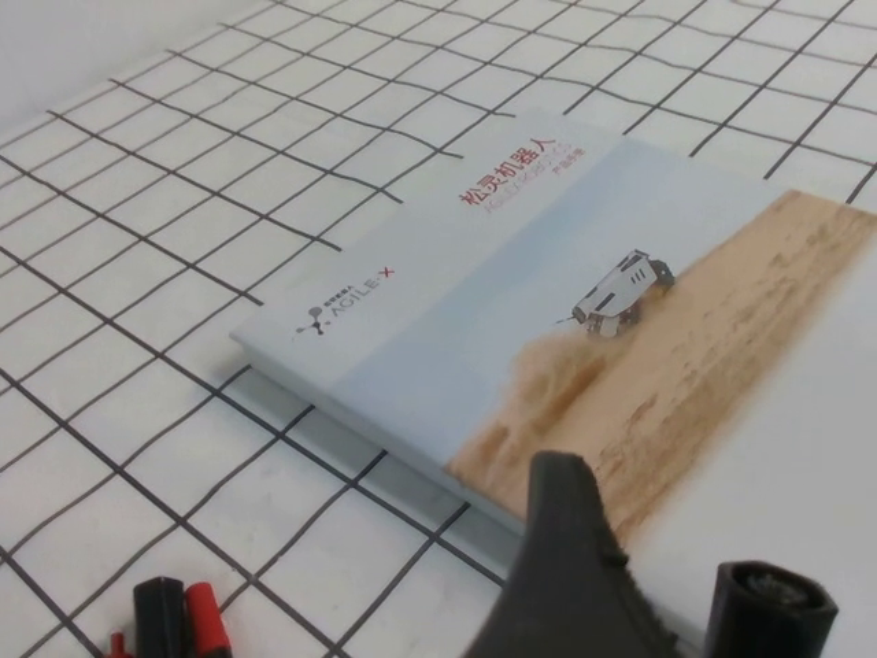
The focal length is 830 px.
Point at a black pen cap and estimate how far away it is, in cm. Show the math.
Pixel: (768, 612)
Edge pixels: (711, 609), (837, 609)
Apparent size = 837 - 711 = 126 px
Real size ~ 1.8 cm
Distance = focal length * real size / apparent size = 830 * 1.8 / 126 = 11.9 cm
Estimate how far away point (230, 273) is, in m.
0.395
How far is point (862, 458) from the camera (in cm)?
26.8
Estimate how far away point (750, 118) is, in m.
0.443
